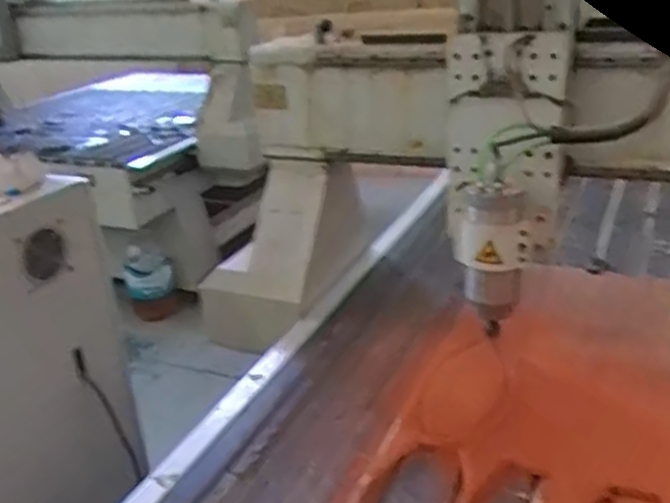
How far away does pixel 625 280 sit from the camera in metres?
1.590

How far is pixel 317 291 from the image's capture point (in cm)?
167.5

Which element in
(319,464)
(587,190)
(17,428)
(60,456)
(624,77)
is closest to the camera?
(319,464)

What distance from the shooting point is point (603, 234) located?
1854mm

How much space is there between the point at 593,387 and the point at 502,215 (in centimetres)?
32.3

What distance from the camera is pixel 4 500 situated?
1.490 m

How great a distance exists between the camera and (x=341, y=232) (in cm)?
169.7

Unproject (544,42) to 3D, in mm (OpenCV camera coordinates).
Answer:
(353, -352, 1199)

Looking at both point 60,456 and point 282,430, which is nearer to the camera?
point 282,430

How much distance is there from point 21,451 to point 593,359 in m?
1.138

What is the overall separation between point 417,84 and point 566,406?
63.6 centimetres

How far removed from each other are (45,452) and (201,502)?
2.050 ft

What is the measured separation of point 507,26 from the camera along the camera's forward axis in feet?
4.033

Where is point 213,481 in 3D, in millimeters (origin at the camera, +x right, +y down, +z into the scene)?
(-188, 357, 1104)

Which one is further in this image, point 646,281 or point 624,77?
point 646,281

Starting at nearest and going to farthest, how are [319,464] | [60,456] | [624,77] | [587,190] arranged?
[319,464], [624,77], [60,456], [587,190]

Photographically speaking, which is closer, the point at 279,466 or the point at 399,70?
the point at 279,466

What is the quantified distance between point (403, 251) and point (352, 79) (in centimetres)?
44.9

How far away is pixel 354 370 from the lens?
1.355m

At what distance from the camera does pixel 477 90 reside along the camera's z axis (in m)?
1.241

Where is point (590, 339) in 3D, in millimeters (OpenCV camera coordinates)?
(468, 161, 1303)

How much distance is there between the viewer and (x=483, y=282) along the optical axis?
4.177 feet

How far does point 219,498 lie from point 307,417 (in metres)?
0.227
